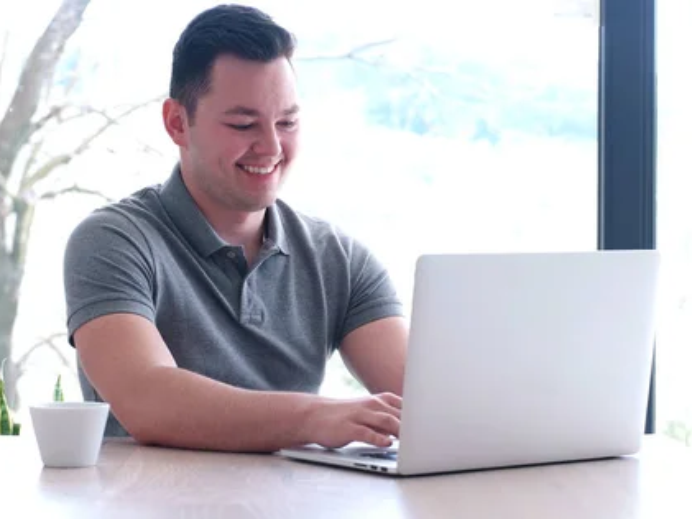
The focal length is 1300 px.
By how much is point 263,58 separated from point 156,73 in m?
0.96

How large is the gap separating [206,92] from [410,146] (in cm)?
100

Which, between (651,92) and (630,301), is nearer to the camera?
(630,301)

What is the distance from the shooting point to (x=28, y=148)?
10.8ft

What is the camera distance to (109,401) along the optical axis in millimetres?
1989

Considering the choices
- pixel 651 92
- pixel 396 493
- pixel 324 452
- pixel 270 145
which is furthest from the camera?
pixel 651 92

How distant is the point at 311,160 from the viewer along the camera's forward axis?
3.33 metres

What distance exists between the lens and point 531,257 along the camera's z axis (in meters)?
1.62

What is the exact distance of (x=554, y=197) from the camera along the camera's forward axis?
3348 mm

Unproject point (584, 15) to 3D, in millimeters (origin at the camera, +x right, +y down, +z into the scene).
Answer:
(601, -616, 3298)

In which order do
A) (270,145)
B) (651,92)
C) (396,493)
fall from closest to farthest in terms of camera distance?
(396,493) → (270,145) → (651,92)

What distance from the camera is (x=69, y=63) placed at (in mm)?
3305

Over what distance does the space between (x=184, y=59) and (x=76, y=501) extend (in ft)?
4.02

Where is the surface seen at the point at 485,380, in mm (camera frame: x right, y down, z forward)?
(172, 149, 1611)

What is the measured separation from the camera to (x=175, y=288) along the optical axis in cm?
229

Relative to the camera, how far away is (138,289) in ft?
7.02

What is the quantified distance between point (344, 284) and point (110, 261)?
532 millimetres

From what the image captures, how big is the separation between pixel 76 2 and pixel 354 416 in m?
1.90

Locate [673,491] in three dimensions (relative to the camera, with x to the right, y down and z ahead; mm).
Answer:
(393, 279, 1571)

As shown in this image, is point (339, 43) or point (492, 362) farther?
point (339, 43)

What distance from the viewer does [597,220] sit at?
3.31 meters

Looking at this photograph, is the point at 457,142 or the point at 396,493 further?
the point at 457,142

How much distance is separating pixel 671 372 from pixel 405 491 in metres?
1.95
